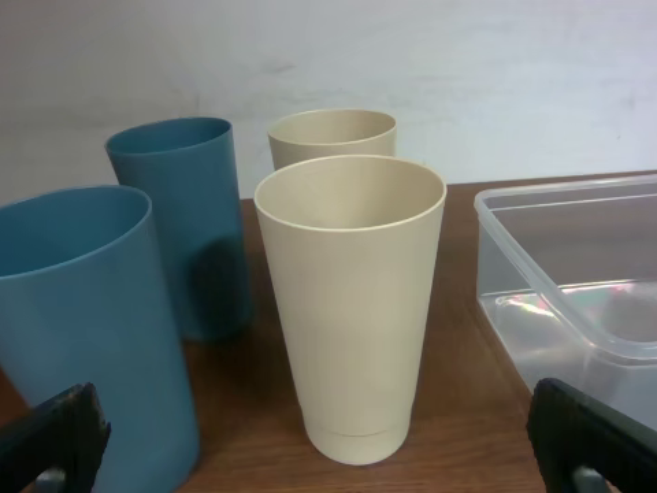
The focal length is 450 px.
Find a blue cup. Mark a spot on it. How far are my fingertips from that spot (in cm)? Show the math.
Where the fingertips would meet: at (317, 405), depth ≈ 9.5 cm
Blue cup: at (173, 155), depth ≈ 28.2 cm
Ahead = object depth − fingertip depth = 28.2 − 9.5 = 18.7 cm
Right of the fingertips ≈ -9.3 cm
Down from the fingertips ≈ -9.2 cm
Total distance = √(ahead² + right² + down²) = √(18.7² + (-9.3)² + (-9.2)²) = 22.8 cm
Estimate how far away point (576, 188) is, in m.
0.363
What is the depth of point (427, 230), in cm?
18.6
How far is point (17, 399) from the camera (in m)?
0.334
